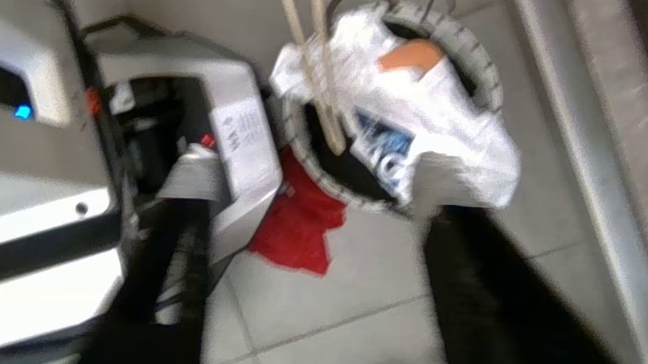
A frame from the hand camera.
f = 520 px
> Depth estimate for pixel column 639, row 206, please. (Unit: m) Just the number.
1.02
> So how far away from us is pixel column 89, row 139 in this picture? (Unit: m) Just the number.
0.42
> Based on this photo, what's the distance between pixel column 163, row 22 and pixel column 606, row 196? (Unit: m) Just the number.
1.07
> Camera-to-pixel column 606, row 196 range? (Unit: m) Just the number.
1.16
